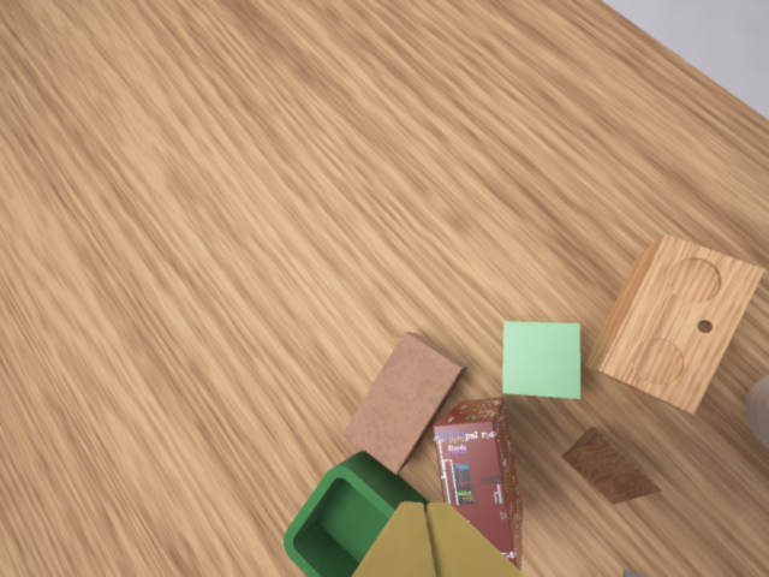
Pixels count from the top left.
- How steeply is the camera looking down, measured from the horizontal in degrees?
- 72°.
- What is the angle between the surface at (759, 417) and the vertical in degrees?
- 5°.
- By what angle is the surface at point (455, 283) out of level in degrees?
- 0°.
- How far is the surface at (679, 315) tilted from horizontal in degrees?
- 0°.
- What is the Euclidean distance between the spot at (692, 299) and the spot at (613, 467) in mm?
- 113 mm.
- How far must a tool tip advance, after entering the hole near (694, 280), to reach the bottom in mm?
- 4 mm.
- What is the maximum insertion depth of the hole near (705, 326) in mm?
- 13 mm.
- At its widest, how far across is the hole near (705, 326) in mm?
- 7 mm.
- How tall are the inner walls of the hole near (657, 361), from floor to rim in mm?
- 3 mm.
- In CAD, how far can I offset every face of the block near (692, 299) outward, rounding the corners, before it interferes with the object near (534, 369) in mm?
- 8 mm.
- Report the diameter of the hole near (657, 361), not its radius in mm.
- 25 mm.
